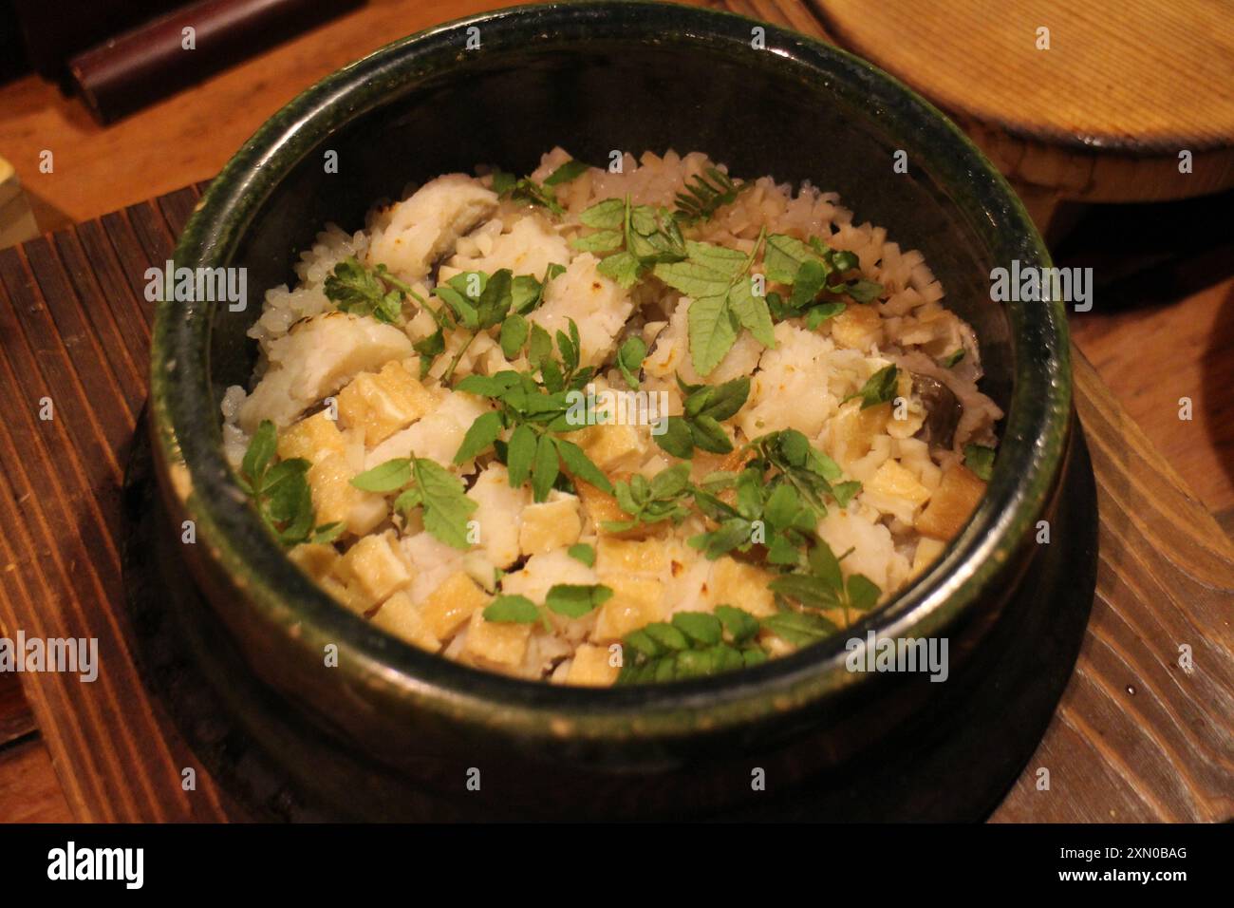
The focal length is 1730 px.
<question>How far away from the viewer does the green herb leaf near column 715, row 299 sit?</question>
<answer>Around 15.6 inches.</answer>
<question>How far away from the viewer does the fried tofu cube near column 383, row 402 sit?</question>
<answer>Around 14.9 inches.</answer>
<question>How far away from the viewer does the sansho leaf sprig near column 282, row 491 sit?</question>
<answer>Around 14.1 inches.</answer>
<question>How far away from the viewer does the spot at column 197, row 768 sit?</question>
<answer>Around 14.2 inches.</answer>
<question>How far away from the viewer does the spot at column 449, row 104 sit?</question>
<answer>Around 16.0 inches.</answer>
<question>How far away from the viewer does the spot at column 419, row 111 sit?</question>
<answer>Around 15.9 inches.</answer>
